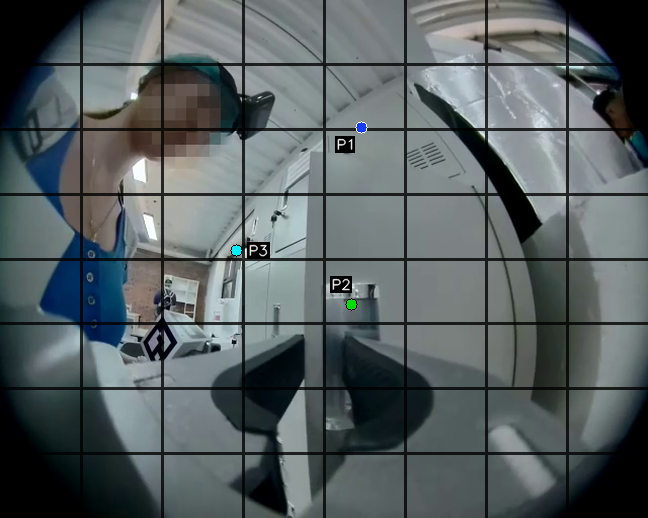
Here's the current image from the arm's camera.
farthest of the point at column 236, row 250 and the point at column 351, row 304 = point at column 236, row 250
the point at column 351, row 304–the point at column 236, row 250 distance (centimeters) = 425.2
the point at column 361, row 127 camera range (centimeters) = 39.1
